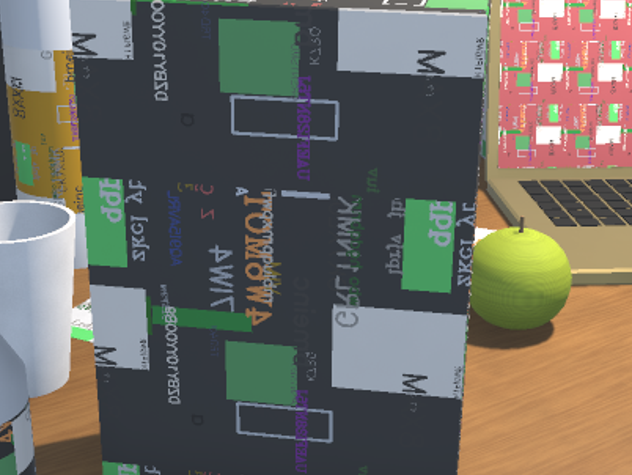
- Depth reading at the spot at (93, 370)? (in m)
- ~0.600 m
- Estimate the camera's range to the cup seen at (22, 279). (in m)
- ~0.539 m
- How far is the spot at (238, 203) from where the picture was taken? (in m)
- ~0.426 m
- The spot at (518, 55) vs the spot at (360, 250): is the first one nearer the camera? Reply YES or NO.
- NO
- Where along the depth axis is the spot at (529, 318), counting from the camera? (in m)
- ~0.630 m
- need distance the cup seen at (22, 279) to the spot at (238, 203)
(in m)
- ~0.165 m
- What is the true 3D distance from the spot at (529, 318) to the spot at (360, 250)? (in m)
- ~0.237 m
